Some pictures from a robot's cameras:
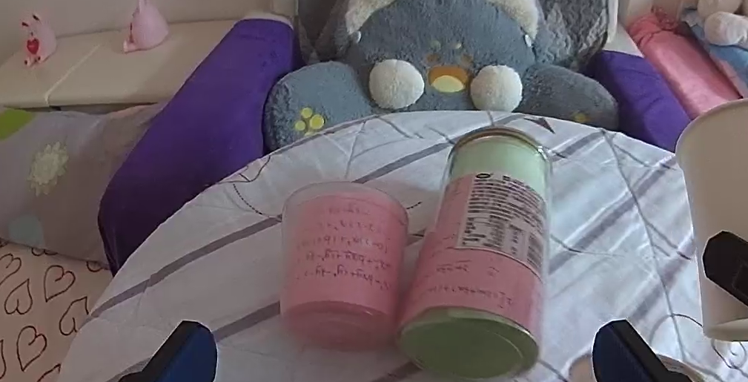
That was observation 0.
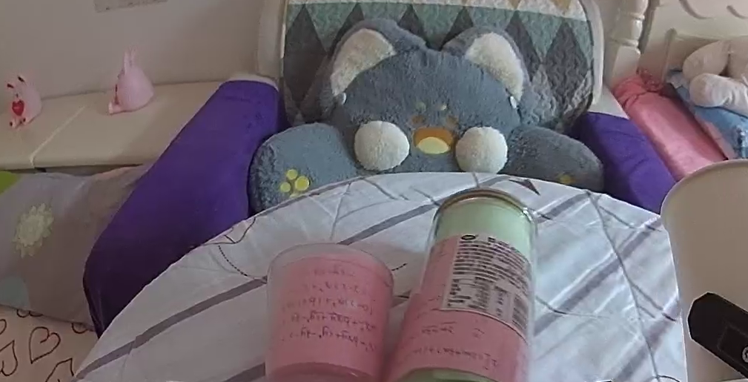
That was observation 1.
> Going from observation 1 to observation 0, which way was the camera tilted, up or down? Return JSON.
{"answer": "down"}
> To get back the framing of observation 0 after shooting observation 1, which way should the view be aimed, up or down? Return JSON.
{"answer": "down"}
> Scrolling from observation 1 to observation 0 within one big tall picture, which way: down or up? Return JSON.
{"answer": "down"}
